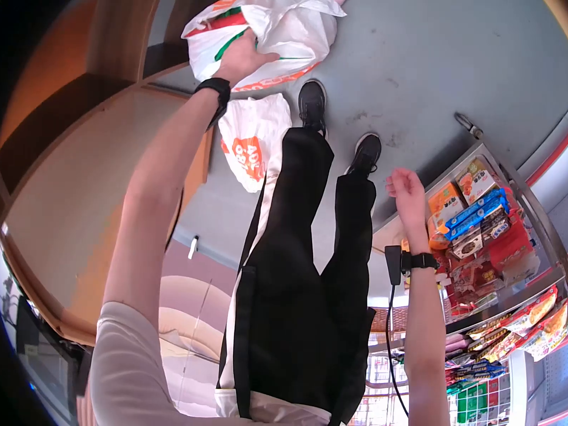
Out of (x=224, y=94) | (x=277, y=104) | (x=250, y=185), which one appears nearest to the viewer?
(x=224, y=94)

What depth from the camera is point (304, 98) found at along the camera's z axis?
68.0cm

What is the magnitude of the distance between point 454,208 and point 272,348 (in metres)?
0.672

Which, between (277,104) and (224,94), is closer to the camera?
(224,94)

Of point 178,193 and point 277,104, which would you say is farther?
point 277,104

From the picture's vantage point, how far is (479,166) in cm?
48.5

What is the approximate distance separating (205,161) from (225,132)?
0.993 feet

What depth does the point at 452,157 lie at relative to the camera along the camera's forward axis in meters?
0.683

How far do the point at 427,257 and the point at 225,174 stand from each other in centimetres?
107.4

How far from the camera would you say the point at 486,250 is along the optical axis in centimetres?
51.5

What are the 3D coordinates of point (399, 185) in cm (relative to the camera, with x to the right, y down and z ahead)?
(22.1, -5.5, 37.7)

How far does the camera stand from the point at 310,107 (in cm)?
67.9

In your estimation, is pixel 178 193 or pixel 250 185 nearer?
pixel 178 193

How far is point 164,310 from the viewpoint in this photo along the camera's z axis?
1363 millimetres

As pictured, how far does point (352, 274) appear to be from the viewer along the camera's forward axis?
465mm

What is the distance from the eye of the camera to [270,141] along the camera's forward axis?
0.793 metres

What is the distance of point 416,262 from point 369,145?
56.6 centimetres

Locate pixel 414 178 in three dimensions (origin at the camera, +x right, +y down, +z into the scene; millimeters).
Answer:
(255, -70, 372)

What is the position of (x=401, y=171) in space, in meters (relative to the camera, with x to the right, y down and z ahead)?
(0.241, -0.089, 0.403)

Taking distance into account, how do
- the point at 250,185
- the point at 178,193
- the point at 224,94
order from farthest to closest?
the point at 250,185 > the point at 224,94 > the point at 178,193

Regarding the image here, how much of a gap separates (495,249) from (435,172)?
475mm

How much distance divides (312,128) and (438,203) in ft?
1.715

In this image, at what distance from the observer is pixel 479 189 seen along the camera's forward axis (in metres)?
0.469
